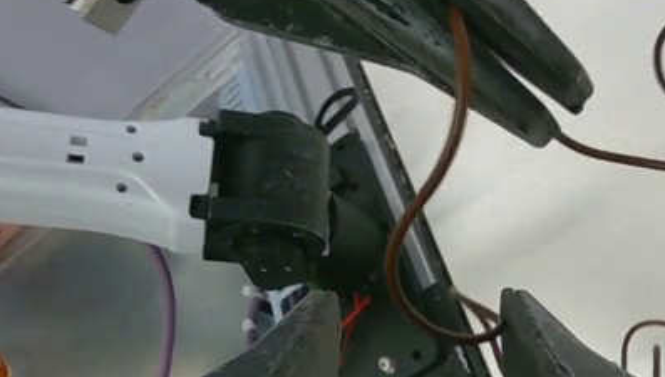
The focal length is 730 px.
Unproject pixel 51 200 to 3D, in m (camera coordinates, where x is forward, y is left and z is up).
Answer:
(0.385, 0.140, -0.006)

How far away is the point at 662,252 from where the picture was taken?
1.241ft

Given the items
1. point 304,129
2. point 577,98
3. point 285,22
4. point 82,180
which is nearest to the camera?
point 577,98

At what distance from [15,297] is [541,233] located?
0.565 m

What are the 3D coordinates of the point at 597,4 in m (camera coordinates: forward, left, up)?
(0.469, -0.176, 0.123)

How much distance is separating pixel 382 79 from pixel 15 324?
1.483 feet

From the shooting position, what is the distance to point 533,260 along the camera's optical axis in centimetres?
42.7

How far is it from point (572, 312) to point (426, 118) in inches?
7.36

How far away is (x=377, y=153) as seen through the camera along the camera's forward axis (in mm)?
534

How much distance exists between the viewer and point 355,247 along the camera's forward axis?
1.508 feet

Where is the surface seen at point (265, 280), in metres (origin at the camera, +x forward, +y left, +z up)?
(0.428, 0.037, -0.054)

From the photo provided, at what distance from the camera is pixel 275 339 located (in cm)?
11.3

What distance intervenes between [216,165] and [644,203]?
24.0 cm

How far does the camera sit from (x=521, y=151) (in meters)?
0.461

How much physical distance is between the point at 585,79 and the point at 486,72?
0.053 feet

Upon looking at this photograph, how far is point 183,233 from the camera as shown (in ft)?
1.288

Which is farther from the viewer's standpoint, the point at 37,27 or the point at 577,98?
the point at 37,27

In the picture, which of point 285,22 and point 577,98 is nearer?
point 577,98

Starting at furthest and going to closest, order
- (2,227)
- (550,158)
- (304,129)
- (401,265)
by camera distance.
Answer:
(2,227) > (401,265) > (550,158) > (304,129)

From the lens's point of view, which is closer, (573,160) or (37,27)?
(573,160)

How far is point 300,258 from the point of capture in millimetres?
404

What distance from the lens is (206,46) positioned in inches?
28.77

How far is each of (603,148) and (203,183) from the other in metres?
0.235
